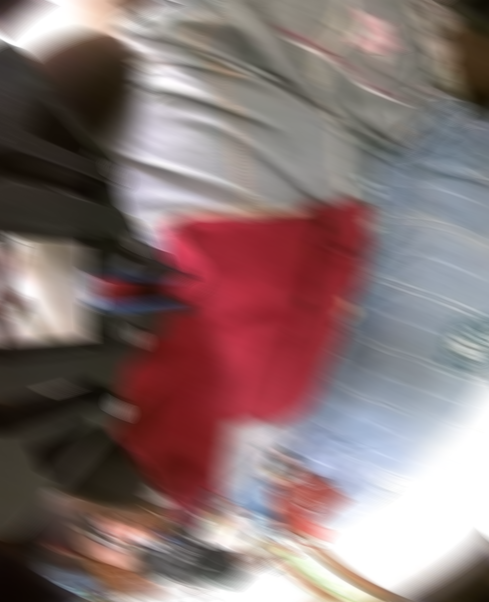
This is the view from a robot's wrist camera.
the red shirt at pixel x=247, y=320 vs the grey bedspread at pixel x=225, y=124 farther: the red shirt
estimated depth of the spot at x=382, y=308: 44.9 centimetres
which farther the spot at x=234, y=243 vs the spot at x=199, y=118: the spot at x=234, y=243
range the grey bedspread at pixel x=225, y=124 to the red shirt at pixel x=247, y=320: 21.9 centimetres
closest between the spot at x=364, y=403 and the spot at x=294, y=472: the spot at x=364, y=403
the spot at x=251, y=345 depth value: 29.5 centimetres
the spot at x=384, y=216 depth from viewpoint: 40.4 centimetres
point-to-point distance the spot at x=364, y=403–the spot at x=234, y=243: 55.9 centimetres
